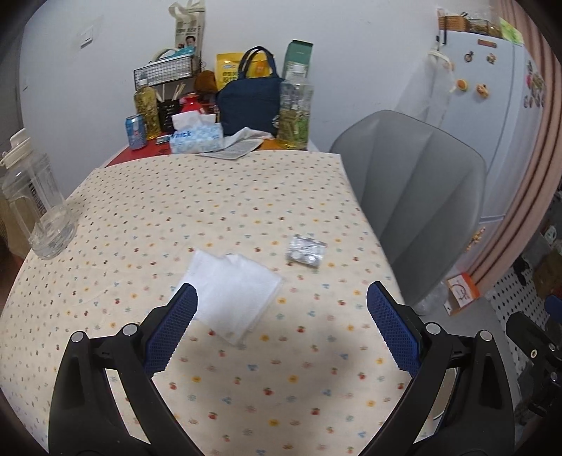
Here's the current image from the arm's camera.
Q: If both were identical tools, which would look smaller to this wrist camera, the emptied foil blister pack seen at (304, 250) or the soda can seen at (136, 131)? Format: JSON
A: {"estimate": "the soda can"}
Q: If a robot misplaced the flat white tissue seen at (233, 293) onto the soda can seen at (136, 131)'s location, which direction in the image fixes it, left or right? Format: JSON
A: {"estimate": "right"}
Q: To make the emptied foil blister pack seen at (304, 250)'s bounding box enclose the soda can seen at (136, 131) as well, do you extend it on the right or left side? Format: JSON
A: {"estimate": "left"}
